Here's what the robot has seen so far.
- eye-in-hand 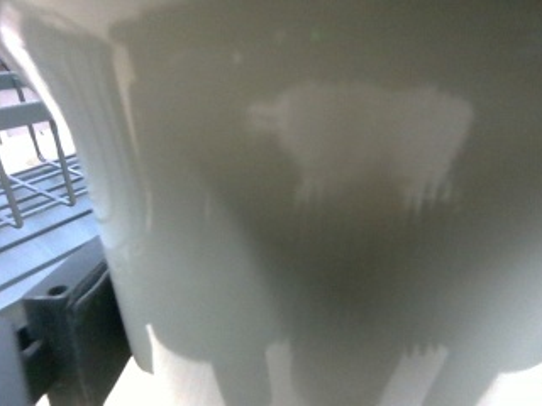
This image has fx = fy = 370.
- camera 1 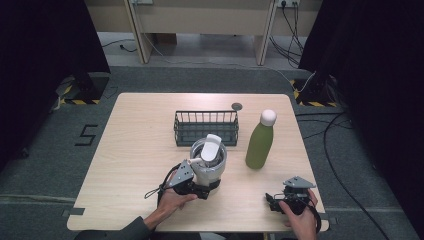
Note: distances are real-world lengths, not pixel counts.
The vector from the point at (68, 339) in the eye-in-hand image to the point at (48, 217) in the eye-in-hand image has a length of 19.4 centimeters.
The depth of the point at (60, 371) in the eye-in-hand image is 6.7 centimeters.
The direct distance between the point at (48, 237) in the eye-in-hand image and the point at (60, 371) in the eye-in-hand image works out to 17.6 centimeters.
